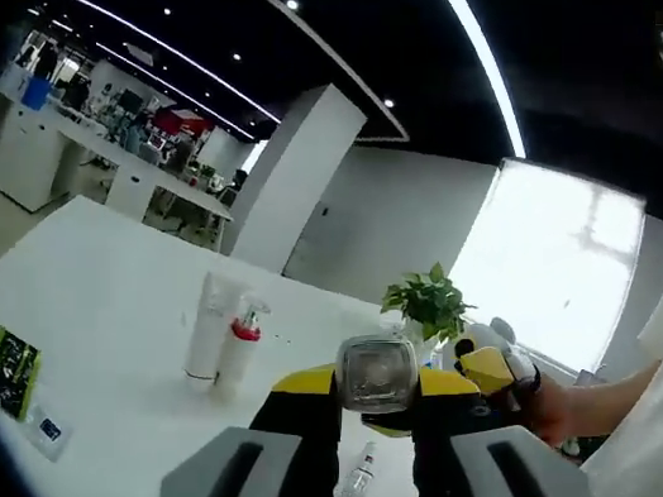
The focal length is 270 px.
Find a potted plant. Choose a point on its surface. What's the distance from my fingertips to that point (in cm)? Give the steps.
Where the fingertips would meet: at (366, 348), depth: about 12.4 cm
Potted plant: at (430, 304), depth: about 102.0 cm
Forward = object depth - fingertip depth = 102.0 - 12.4 = 89.6 cm
Right of the fingertips: about 23.6 cm
Down from the fingertips: about 18.2 cm
Total distance = sqrt(forward^2 + right^2 + down^2) = sqrt(89.6^2 + 23.6^2 + 18.2^2) = 94.4 cm
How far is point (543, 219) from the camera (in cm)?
217.6
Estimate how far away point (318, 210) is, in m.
3.929
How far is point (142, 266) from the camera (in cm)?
48.2
